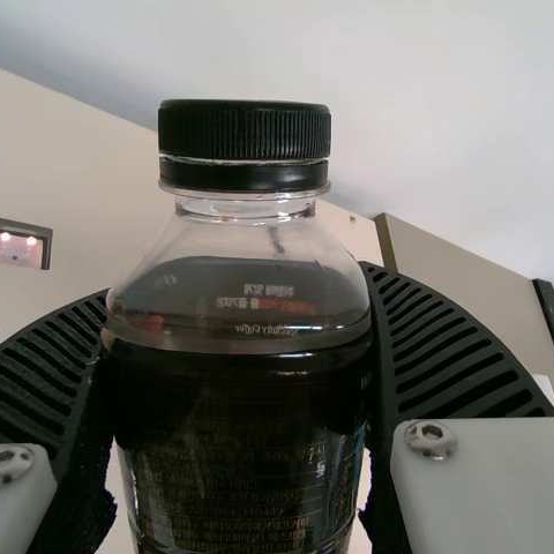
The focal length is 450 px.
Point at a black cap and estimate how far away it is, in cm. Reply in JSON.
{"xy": [282, 135], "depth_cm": 9.0}
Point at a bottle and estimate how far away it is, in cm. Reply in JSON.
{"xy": [236, 334], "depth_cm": 8.5}
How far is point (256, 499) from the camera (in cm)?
9.1
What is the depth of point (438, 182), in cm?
95.6
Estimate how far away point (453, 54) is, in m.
0.642
